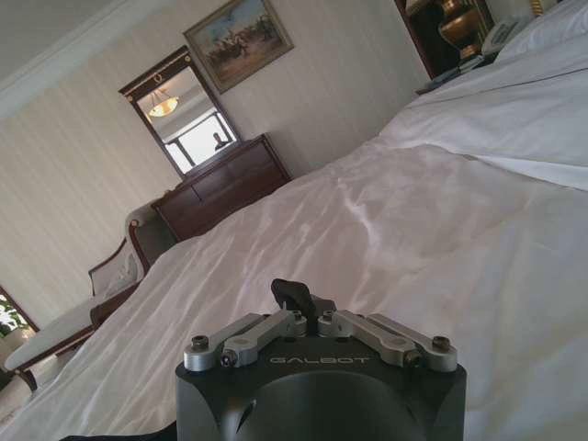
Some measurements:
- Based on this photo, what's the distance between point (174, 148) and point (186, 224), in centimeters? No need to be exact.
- 79 centimeters
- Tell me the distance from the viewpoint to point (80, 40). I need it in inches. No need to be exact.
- 123 inches
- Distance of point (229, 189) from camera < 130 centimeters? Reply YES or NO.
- NO
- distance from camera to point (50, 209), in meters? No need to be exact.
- 3.53 meters
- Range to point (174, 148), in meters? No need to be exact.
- 3.37 meters
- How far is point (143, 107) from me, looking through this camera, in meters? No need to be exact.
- 3.27 meters
